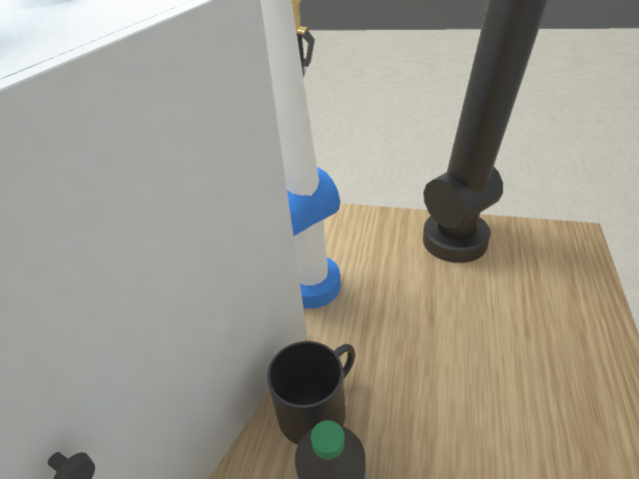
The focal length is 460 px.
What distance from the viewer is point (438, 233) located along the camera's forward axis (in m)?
0.78

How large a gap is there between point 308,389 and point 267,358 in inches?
3.01

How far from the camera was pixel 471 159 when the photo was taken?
0.66 m

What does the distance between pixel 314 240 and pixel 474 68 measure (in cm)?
30.6

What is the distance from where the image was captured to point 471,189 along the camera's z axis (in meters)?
0.69

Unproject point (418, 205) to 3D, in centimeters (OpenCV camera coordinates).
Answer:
(50.8, -17.6, 237.0)

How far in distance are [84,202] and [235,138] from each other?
0.15 m

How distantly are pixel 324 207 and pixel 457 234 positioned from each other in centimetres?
25.9

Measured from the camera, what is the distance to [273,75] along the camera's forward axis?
50.9cm

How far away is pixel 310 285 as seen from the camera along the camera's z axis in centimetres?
70.8

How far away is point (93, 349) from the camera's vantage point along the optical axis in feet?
1.08

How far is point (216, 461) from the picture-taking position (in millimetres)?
538

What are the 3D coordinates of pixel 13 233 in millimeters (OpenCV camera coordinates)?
(-170, -4, 254)

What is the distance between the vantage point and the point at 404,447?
1.800ft

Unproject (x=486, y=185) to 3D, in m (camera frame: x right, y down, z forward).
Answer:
(0.254, -0.083, 0.704)

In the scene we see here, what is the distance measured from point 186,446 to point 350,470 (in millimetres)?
172

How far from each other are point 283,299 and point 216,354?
0.406 feet

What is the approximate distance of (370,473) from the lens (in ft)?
1.74
